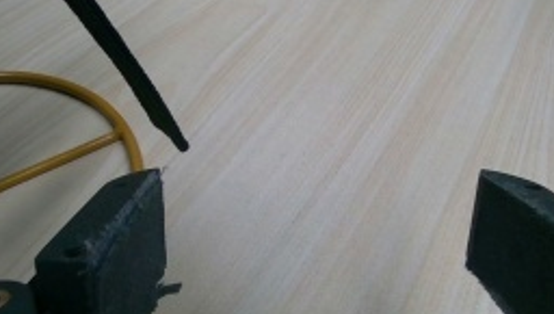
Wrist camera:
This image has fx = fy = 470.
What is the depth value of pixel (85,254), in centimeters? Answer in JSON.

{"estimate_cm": 6.7}

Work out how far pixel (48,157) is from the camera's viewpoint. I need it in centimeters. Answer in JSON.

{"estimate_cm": 19.2}

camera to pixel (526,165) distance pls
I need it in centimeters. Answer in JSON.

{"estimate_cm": 18.6}

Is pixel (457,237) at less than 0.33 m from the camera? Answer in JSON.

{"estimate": true}

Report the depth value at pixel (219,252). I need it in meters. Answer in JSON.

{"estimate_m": 0.164}

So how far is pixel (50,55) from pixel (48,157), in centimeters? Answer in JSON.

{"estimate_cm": 6.9}

